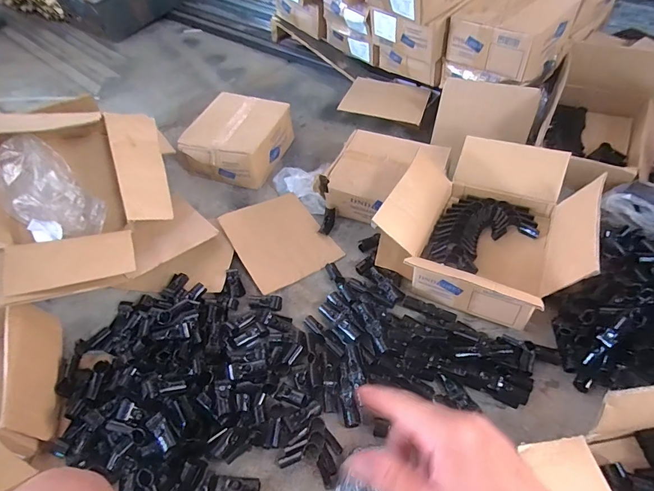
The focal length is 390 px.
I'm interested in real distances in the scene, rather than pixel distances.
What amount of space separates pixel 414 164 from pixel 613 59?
0.930 meters

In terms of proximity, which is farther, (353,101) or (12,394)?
(353,101)

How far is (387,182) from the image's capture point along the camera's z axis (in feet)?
3.668

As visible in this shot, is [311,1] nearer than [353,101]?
No

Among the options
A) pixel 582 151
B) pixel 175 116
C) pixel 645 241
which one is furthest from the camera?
pixel 175 116

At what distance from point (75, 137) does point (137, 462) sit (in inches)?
32.59

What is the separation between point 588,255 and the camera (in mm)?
730

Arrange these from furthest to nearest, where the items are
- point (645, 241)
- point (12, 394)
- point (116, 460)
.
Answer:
point (645, 241), point (12, 394), point (116, 460)

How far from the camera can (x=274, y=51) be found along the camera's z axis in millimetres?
2029

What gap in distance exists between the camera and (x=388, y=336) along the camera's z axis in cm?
88.2

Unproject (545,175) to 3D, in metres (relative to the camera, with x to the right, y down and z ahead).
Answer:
(0.571, -0.182, 1.015)

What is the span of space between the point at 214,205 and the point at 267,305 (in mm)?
438

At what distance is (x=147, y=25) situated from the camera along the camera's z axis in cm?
241.0

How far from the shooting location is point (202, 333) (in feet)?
2.914

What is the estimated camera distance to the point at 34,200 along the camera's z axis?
92.5 cm

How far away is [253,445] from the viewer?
2.492ft

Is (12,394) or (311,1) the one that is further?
(311,1)

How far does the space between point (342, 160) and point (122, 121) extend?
2.034 feet

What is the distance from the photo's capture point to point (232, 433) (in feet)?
2.486

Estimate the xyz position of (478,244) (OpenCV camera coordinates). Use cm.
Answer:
(38.3, -0.3, 97.9)

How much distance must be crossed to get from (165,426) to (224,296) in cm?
33.7

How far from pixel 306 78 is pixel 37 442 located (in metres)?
1.649

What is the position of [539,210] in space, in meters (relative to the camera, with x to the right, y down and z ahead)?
(0.554, -0.092, 1.011)
